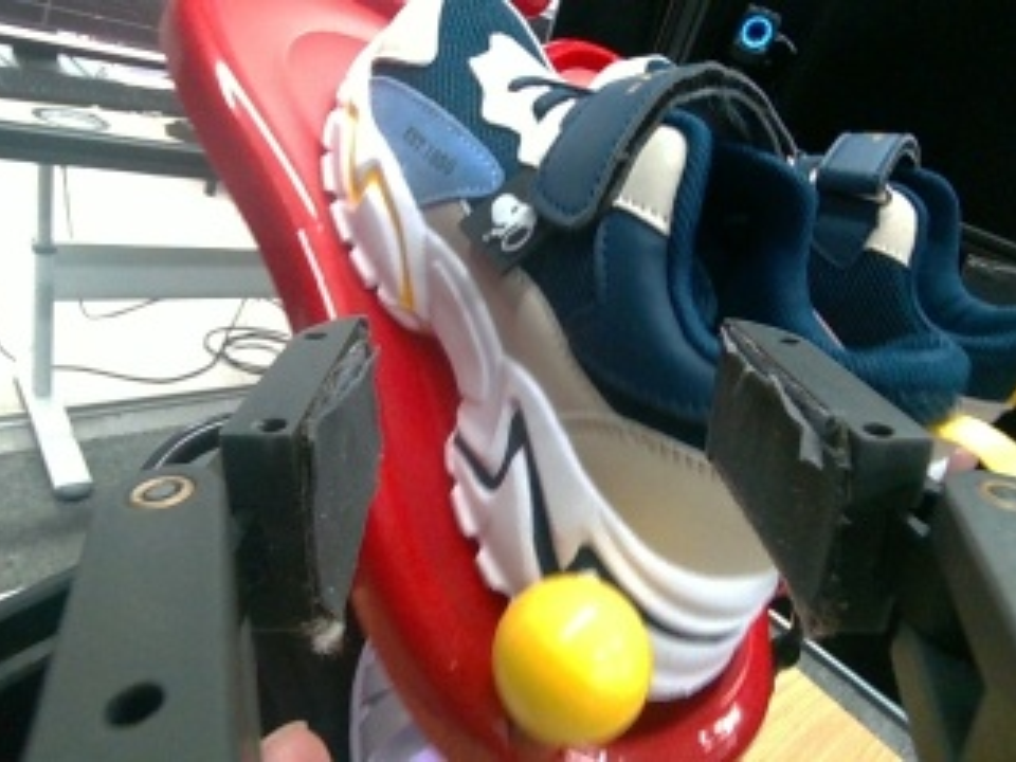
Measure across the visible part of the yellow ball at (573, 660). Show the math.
Physical span ≈ 3.2 cm
Edge pixels: (493, 660), (652, 660)
Span in pixels = 652 − 493 = 159 px
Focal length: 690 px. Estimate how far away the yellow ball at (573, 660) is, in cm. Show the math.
Depth = focal length × physical span / span in pixels = 690 × 3.2 / 159 = 13.9 cm
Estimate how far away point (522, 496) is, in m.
0.168
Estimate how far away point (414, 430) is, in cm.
18.5
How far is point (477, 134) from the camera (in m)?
0.187
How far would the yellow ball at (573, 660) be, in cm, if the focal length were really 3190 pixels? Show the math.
Depth = focal length × physical span / span in pixels = 3190 × 3.2 / 159 = 64.2 cm
